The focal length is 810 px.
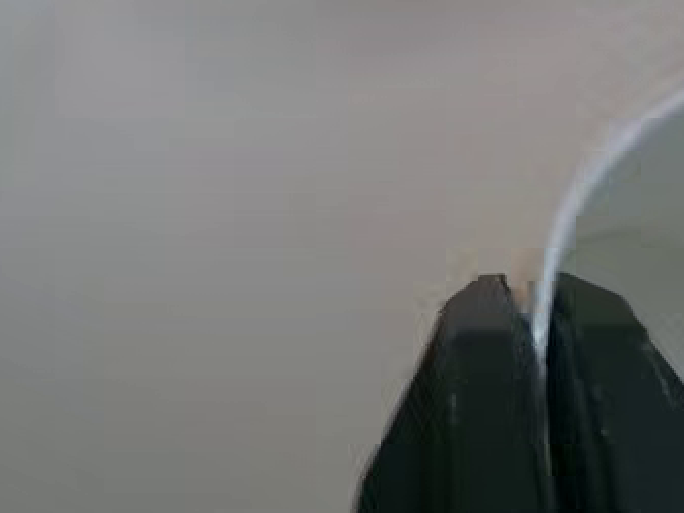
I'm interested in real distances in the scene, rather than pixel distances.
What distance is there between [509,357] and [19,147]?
12.5 centimetres

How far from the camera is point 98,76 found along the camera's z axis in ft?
0.542

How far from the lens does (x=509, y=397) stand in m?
0.067

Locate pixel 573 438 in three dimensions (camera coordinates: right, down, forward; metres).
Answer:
(0.019, 0.015, 0.066)

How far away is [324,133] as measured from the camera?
0.541 ft

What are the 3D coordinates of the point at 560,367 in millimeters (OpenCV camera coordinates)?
(20, 10, 72)

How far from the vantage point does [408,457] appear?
0.067 metres

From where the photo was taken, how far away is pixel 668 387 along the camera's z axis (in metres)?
0.067

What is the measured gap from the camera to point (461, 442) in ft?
0.208

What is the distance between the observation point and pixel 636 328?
0.074 m

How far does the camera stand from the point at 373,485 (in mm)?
66

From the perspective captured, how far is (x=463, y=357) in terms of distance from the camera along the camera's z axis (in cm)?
7.2

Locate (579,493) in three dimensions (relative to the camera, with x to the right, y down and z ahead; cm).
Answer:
(1.9, 1.9, 6.3)
